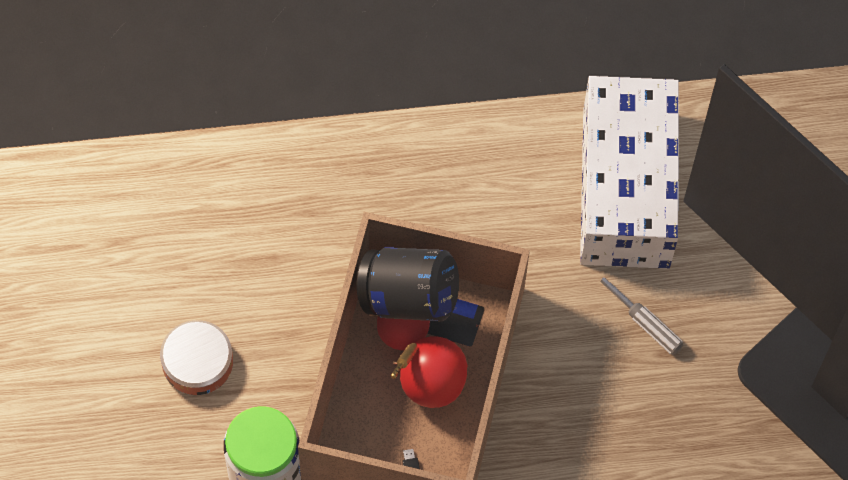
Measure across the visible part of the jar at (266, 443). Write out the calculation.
Actual size ≈ 8.3 cm
Edge pixels: (224, 443), (298, 443)
Size in pixels = 298 - 224 = 74 px
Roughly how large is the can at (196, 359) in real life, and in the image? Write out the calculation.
Actual size ≈ 8.9 cm
Edge pixels: (196, 320), (196, 394)
Size in pixels = 394 - 320 = 74 px
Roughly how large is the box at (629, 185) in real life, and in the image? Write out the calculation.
Actual size ≈ 22.8 cm
Edge pixels: (628, 266), (632, 78)
Size in pixels = √((632 - 628)² + (266 - 78)²) = 188 px
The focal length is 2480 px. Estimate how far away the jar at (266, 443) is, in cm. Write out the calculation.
Depth = focal length · actual size / size in pixels = 2480 · 8.3 / 74 = 278.2 cm
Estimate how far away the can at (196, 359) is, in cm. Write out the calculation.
Depth = focal length · actual size / size in pixels = 2480 · 8.9 / 74 = 298.3 cm
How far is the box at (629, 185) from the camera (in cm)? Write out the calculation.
Depth = focal length · actual size / size in pixels = 2480 · 22.8 / 188 = 300.8 cm
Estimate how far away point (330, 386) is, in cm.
291.6
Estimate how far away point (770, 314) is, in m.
3.00
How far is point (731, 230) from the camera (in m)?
2.90
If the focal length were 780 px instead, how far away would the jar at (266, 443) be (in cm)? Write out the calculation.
Depth = focal length · actual size / size in pixels = 780 · 8.3 / 74 = 87.5 cm
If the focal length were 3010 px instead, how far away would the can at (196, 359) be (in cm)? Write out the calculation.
Depth = focal length · actual size / size in pixels = 3010 · 8.9 / 74 = 362.0 cm
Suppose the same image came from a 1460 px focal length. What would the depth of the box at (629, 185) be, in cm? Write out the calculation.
Depth = focal length · actual size / size in pixels = 1460 · 22.8 / 188 = 177.1 cm
